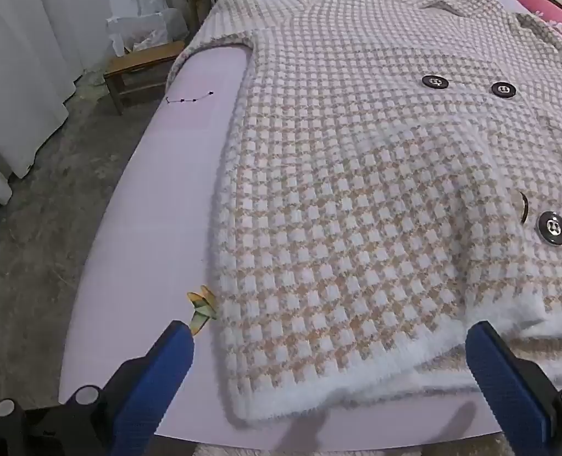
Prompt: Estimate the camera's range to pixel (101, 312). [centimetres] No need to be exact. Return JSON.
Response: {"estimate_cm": 20}

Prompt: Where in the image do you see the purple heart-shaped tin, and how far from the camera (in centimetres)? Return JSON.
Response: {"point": null, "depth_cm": null}

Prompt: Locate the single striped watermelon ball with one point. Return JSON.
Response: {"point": null}

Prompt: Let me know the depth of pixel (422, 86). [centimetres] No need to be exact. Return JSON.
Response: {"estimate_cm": 28}

